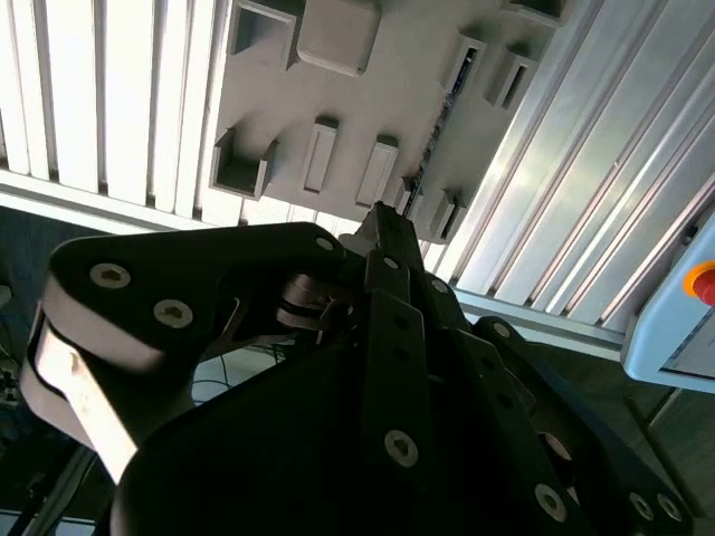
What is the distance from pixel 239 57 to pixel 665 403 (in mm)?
1847

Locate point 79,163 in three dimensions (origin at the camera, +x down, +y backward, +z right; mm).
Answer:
(-83, -361, -228)

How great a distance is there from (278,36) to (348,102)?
0.064m

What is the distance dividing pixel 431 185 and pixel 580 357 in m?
1.349

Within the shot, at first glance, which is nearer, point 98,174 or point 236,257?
point 236,257

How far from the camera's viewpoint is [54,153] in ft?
1.186

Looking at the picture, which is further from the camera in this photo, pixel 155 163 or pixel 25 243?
pixel 25 243

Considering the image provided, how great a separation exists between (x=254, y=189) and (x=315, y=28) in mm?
168

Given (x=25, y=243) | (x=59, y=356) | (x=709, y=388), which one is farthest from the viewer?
(x=25, y=243)

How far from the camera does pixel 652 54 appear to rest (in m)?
0.302

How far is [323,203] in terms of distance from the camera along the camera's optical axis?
0.366 m

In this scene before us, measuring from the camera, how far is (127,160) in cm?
35.8

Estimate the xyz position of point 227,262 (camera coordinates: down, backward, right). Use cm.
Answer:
(0.0, -9.5, -2.8)

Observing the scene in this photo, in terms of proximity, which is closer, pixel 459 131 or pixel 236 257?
pixel 236 257

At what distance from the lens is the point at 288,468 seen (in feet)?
0.210

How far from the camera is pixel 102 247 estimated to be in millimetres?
83

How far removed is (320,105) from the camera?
12.72 inches

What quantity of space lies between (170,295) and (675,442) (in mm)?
2145

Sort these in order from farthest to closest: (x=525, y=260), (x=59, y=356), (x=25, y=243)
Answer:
(x=25, y=243) → (x=525, y=260) → (x=59, y=356)

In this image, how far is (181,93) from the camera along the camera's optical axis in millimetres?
328

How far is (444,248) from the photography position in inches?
15.55

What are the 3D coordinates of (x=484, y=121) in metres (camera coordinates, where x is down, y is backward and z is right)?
(-0.106, -0.326, 0.095)

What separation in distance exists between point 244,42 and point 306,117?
66 mm
